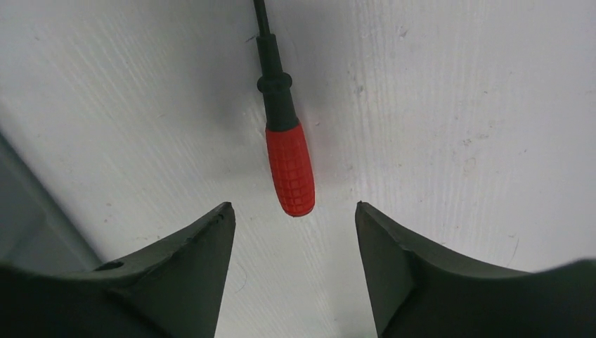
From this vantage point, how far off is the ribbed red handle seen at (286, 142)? 0.151 m
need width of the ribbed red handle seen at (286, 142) 0.021 m
